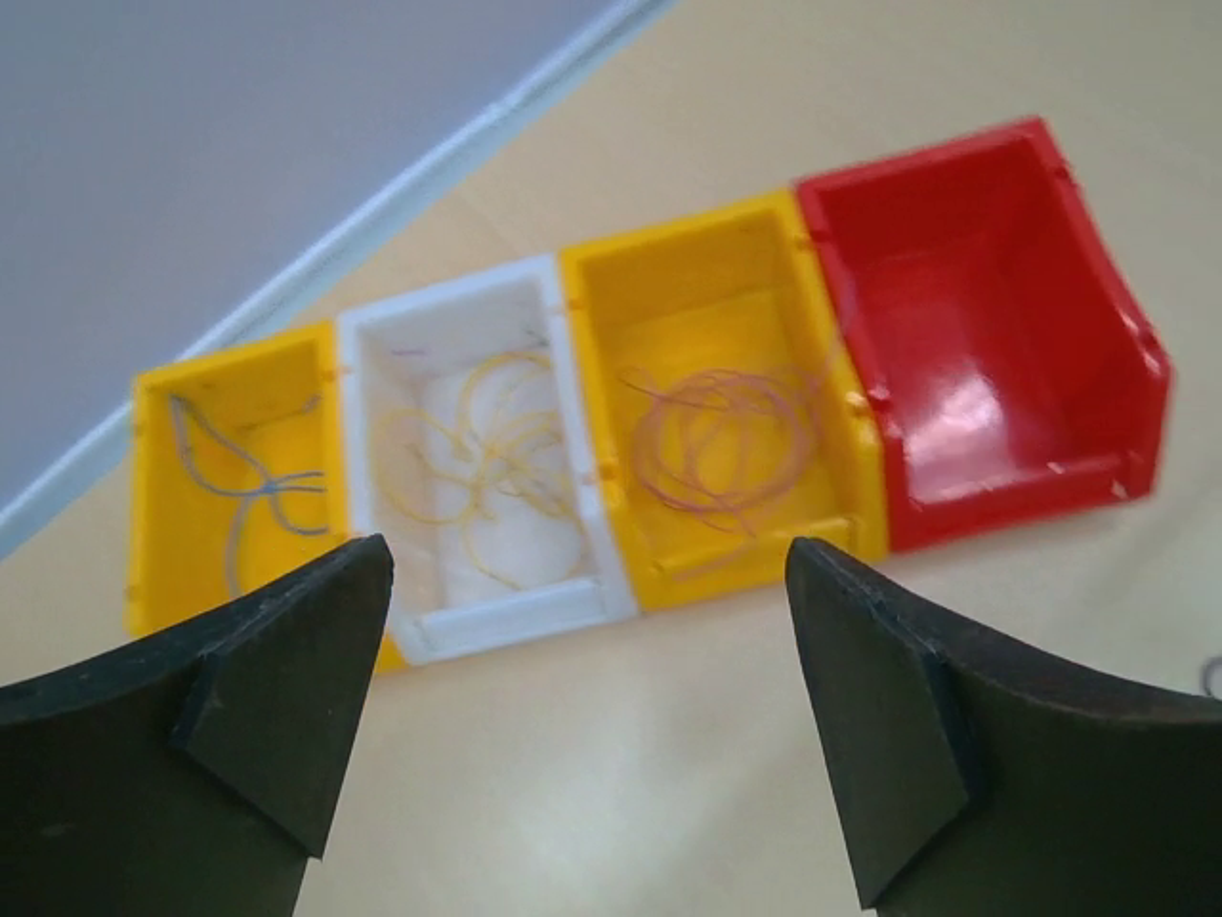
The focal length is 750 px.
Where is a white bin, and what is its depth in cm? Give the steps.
Position in the image: (516, 574)
Edge pixels: (429, 289), (511, 643)
Span in the image = sqrt((511 - 429)^2 + (643 - 289)^2) = 363 px
Actual span ≈ 18.2 cm
Depth = focal length * actual span / span in the image = 750 * 18.2 / 363 = 37.6 cm
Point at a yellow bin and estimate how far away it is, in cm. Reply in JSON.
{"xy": [718, 291], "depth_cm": 42.0}
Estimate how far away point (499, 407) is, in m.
0.436
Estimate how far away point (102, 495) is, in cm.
48.0
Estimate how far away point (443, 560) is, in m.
0.415
